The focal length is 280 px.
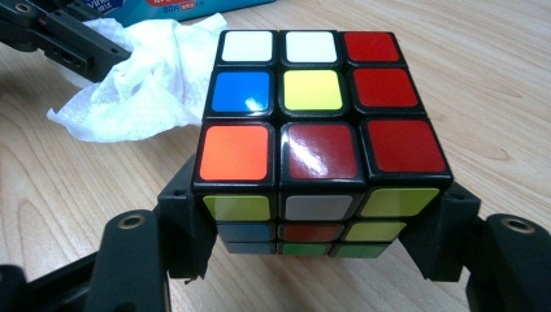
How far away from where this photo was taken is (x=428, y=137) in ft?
0.197

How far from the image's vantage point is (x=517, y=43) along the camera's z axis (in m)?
0.228

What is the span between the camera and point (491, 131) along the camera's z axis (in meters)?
0.169

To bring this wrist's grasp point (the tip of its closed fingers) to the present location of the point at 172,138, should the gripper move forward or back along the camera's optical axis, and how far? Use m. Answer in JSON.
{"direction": "forward", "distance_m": 0.054}

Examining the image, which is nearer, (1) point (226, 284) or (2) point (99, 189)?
(1) point (226, 284)

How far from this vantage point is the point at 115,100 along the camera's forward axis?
12.5 cm

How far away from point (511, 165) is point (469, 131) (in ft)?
0.092

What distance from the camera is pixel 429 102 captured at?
7.29 inches

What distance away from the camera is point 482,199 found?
14.1cm

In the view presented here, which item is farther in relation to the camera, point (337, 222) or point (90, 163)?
point (90, 163)

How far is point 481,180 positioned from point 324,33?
0.418 feet

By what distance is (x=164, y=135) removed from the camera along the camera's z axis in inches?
6.59

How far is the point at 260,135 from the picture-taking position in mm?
60

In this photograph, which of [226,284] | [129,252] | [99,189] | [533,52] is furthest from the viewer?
[533,52]

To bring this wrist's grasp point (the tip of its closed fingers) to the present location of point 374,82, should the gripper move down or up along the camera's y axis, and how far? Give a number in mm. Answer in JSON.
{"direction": "up", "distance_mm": 26}

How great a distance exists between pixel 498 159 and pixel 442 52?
10.5 cm

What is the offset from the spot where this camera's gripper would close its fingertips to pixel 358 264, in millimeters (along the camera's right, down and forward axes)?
(27, 39, 10)

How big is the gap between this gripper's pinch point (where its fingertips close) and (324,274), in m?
0.044

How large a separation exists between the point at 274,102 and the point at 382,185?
0.098 feet

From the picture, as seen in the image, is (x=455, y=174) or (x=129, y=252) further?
(x=455, y=174)

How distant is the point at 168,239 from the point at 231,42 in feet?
0.174

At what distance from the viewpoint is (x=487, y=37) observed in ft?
0.768

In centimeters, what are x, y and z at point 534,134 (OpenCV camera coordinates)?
(15.6, -1.3, 16.8)

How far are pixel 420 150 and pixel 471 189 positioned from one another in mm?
114

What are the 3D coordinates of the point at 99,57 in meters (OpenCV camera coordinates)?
(-0.087, -0.049, 0.139)

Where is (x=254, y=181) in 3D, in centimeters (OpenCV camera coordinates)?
(-0.4, 0.5, 5.4)

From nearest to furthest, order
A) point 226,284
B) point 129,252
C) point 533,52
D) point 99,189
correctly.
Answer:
point 129,252 < point 226,284 < point 99,189 < point 533,52
